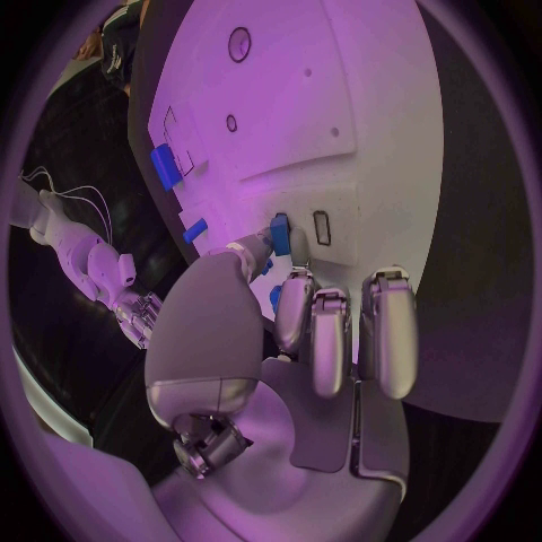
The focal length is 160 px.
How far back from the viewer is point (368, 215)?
0.297 ft

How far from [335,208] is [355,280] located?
5.7cm

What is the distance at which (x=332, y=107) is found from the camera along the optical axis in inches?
2.54

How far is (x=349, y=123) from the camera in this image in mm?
65

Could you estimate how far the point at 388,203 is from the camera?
0.078 meters

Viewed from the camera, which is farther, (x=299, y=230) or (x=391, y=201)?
(x=299, y=230)

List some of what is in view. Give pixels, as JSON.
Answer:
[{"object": "small blue block", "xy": [280, 234]}]

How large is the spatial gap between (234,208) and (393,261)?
0.156 metres

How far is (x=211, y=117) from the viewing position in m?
0.108

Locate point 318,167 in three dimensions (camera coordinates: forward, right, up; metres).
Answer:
(0.093, 0.031, 0.057)

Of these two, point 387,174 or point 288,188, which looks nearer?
point 387,174

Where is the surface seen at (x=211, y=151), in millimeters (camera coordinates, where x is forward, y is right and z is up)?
(132, -63, 98)

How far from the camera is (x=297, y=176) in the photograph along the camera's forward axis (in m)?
0.105

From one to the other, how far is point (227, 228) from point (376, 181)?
0.538ft

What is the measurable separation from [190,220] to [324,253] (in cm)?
23.4

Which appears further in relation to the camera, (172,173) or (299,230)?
(172,173)

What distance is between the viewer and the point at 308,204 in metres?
0.111

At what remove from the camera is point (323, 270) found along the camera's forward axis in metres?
0.140
